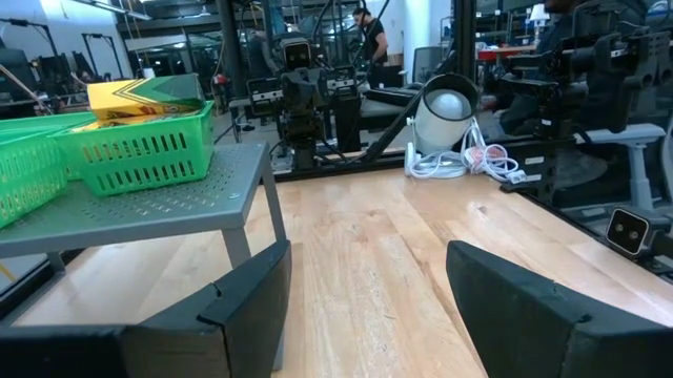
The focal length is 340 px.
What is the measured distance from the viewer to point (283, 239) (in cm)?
49.2

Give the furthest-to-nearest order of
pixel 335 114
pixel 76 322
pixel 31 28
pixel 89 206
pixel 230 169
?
pixel 31 28
pixel 335 114
pixel 76 322
pixel 230 169
pixel 89 206

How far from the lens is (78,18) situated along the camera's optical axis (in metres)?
3.96

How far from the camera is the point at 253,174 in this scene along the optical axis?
0.30m

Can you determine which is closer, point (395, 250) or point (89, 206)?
point (89, 206)

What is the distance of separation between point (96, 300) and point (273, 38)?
48.9 cm

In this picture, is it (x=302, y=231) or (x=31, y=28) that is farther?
(x=31, y=28)

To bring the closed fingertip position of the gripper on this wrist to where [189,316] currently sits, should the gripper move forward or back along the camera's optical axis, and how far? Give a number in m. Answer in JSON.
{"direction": "back", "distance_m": 0.049}

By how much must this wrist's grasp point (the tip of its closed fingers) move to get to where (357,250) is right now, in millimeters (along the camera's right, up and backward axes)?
(14, -59, -353)

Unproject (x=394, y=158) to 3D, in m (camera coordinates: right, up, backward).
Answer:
(0.129, 0.080, -0.790)

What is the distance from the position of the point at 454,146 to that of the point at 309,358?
22.15 inches

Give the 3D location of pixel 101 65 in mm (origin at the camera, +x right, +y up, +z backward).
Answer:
(-2918, 1561, -4136)

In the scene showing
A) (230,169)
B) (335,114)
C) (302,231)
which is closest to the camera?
(230,169)

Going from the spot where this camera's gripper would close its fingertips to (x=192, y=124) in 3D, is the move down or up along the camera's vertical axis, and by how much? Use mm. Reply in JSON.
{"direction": "up", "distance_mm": 75}

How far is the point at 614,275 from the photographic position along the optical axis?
36.1 centimetres

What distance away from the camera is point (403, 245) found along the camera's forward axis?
46.2 centimetres

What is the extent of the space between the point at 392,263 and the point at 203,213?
0.26 metres

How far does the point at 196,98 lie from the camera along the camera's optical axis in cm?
33.1

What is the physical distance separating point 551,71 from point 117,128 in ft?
2.91

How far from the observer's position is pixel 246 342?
68mm

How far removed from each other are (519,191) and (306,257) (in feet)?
1.30

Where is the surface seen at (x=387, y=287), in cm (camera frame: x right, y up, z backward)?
(5.4, -10.6, -38.3)

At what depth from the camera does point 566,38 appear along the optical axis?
2.434 feet

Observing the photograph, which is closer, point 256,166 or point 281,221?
point 256,166

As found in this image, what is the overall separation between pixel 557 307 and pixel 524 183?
2.067 ft

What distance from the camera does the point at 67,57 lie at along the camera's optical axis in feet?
13.16

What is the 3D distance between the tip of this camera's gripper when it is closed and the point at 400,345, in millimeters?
230
